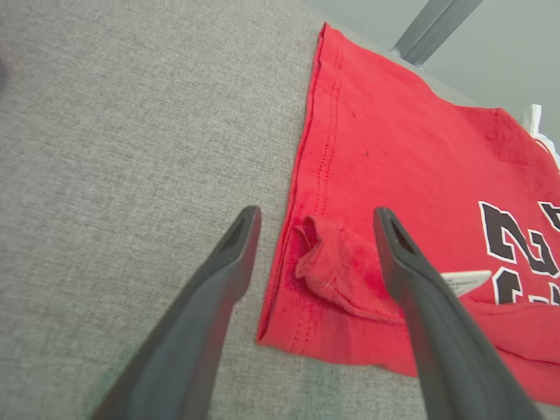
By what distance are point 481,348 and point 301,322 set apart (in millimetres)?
74

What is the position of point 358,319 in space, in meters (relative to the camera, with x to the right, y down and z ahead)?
(0.036, 0.050, 0.128)

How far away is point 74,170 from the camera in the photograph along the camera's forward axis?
0.120 metres

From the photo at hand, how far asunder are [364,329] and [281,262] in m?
0.049

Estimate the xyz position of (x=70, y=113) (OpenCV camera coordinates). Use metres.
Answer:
(-0.092, -0.043, 0.129)

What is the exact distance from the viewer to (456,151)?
8.64 inches

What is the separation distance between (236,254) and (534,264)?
0.229 meters

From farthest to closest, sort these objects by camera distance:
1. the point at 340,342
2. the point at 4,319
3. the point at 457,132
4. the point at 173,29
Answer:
the point at 457,132 > the point at 173,29 > the point at 340,342 > the point at 4,319

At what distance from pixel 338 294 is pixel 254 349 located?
0.041 m

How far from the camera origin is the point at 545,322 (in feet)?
0.534

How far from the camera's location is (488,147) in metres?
0.244

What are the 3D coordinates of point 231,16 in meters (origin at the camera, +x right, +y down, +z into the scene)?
(-0.034, -0.135, 0.194)

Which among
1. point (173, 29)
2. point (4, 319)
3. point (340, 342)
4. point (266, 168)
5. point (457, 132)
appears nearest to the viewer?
point (4, 319)

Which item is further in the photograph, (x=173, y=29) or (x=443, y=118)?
(x=443, y=118)

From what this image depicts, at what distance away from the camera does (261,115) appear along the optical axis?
16.3 cm

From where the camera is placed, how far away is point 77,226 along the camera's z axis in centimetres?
11.3

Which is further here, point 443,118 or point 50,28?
point 443,118

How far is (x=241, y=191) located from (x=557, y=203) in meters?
0.287

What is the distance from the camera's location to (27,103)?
125 mm

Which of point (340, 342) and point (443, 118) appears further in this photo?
point (443, 118)

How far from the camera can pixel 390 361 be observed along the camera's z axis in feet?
0.419

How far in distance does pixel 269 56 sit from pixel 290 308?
0.160 meters

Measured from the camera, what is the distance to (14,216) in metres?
0.108
